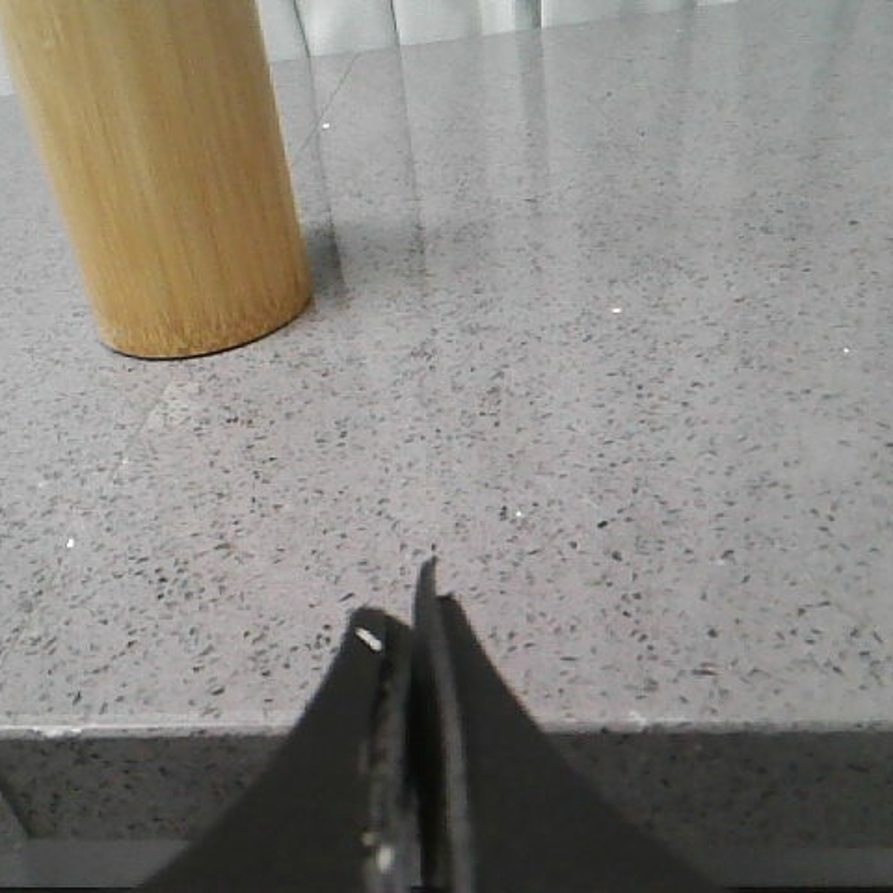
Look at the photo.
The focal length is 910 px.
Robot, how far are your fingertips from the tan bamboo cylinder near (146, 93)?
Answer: 8.4 in
